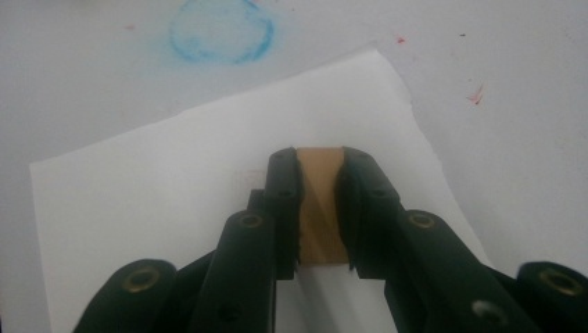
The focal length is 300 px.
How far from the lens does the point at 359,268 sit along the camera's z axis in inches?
3.45

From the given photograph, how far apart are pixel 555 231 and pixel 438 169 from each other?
4.7 cm

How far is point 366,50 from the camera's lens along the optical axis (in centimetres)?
14.0

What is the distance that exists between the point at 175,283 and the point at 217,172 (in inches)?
2.30

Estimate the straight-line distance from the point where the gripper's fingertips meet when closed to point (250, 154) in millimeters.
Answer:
29

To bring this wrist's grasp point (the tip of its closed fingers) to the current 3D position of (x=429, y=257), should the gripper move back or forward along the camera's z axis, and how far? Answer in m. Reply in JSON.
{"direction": "back", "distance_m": 0.051}

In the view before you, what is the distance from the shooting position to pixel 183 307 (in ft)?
0.205

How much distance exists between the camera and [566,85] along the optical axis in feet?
0.450

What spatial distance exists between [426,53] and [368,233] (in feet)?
0.339

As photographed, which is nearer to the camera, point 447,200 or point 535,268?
point 535,268

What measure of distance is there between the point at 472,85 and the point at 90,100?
166 mm

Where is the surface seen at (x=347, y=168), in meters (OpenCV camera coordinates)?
(0.017, 0.000, 0.092)

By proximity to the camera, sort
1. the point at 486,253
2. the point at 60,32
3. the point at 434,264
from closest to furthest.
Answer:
the point at 434,264
the point at 486,253
the point at 60,32

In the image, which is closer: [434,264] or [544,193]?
[434,264]

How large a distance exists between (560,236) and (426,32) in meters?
0.103

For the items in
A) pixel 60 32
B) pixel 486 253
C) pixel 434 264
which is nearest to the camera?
pixel 434 264

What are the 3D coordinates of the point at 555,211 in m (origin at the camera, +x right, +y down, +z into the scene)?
(0.101, 0.017, 0.115)

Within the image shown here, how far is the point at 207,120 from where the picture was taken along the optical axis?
123 mm

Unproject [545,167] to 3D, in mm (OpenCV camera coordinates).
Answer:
(103, 0, 122)

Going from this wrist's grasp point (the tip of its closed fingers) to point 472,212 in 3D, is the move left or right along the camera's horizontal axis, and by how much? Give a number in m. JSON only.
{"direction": "right", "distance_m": 0.059}

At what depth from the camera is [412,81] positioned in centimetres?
13.4

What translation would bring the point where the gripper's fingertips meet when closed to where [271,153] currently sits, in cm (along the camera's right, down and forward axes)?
(-1.8, -1.4, 0.6)

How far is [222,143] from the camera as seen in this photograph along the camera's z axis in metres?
0.119

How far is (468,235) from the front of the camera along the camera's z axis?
11.0 centimetres

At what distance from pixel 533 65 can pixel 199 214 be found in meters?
0.164

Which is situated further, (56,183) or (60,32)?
(60,32)

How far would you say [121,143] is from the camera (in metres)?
0.119
